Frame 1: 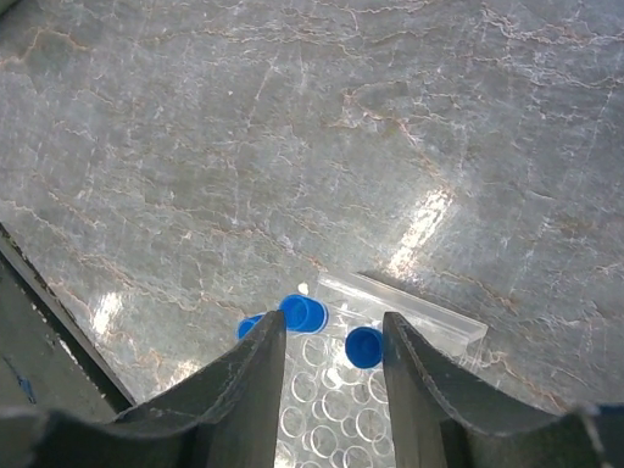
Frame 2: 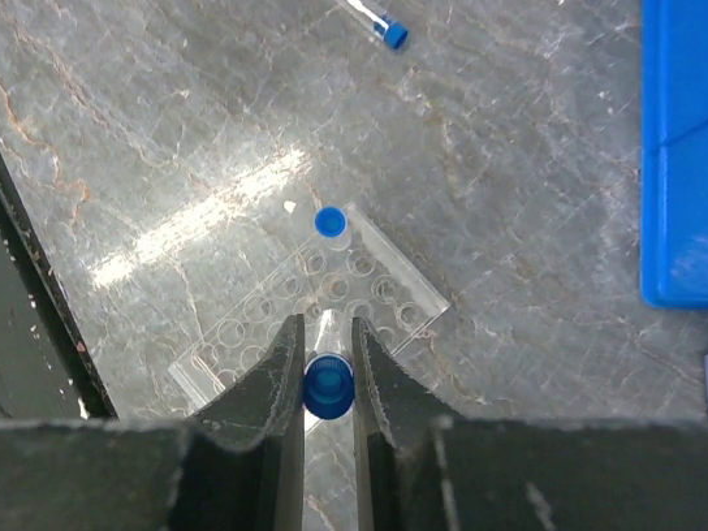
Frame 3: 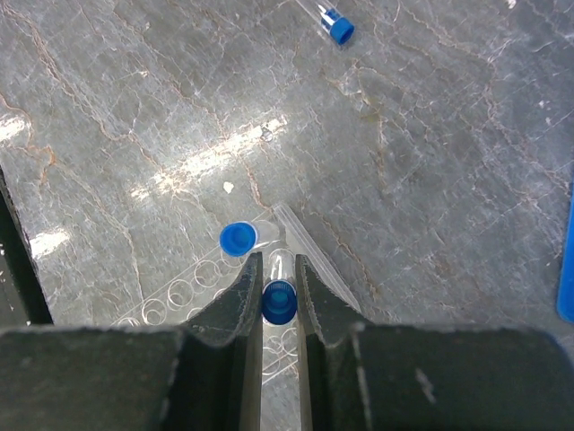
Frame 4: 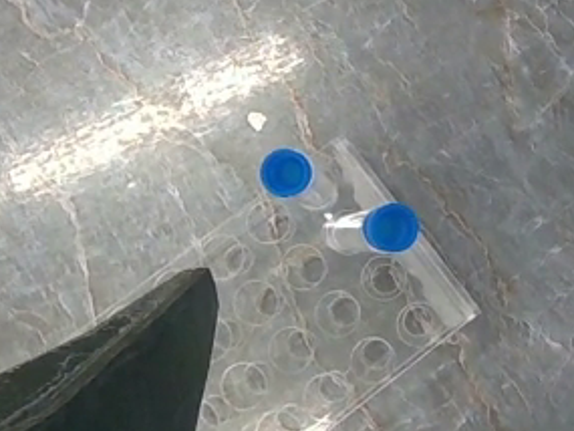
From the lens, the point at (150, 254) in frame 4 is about 30.2 centimeters away.
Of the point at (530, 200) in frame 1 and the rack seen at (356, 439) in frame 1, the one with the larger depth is the rack seen at (356, 439) in frame 1.
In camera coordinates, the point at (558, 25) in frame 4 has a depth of 28.9 centimeters.
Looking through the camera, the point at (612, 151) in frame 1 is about 19.2 centimeters away.
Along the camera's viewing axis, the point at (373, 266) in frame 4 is 28.9 centimeters out.
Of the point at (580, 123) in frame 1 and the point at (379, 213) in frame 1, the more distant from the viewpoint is the point at (379, 213) in frame 1.
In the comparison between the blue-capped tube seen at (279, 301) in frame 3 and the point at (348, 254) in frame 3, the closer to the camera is the blue-capped tube seen at (279, 301) in frame 3.
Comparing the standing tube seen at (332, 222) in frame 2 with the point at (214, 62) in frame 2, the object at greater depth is the point at (214, 62) in frame 2.
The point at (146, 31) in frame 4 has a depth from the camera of 31.0 centimeters.
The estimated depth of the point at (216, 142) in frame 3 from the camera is 22.8 centimeters.
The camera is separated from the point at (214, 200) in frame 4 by 30.1 centimeters.
